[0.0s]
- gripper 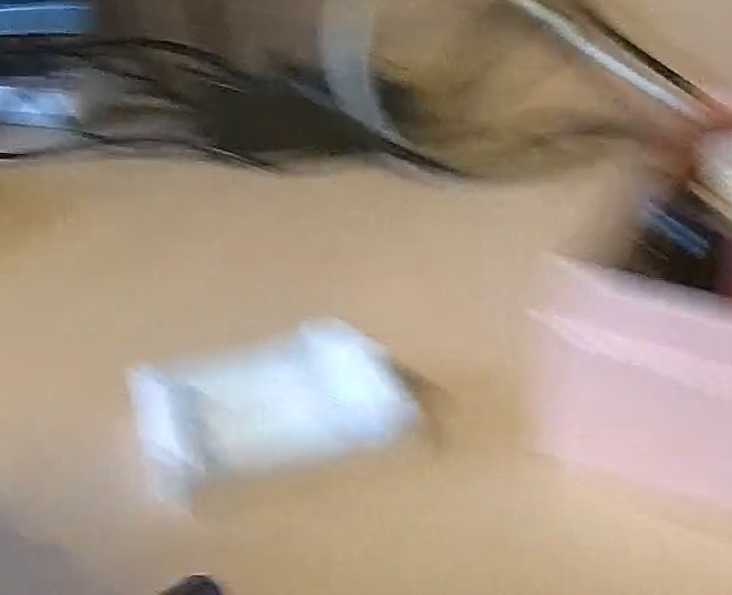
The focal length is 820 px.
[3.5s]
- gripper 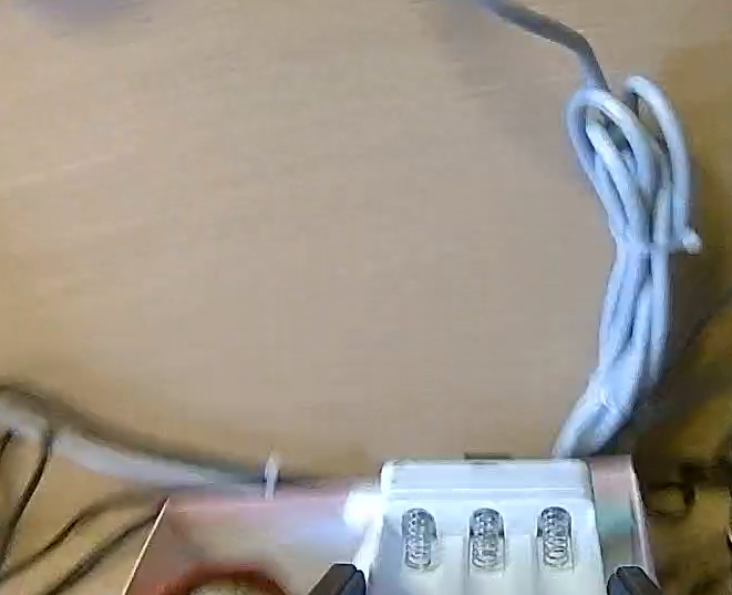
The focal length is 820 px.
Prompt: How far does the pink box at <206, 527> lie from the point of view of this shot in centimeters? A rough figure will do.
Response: 34 cm

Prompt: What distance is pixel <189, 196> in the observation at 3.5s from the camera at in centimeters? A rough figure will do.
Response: 36 cm

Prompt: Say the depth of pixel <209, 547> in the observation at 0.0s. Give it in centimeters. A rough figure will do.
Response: 23 cm

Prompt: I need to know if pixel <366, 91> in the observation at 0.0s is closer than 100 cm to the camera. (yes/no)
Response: yes

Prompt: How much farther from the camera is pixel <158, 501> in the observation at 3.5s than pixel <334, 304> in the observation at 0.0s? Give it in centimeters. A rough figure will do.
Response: 10 cm

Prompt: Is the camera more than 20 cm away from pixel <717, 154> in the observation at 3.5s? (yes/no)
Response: yes

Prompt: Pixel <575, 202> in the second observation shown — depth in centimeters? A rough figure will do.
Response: 35 cm

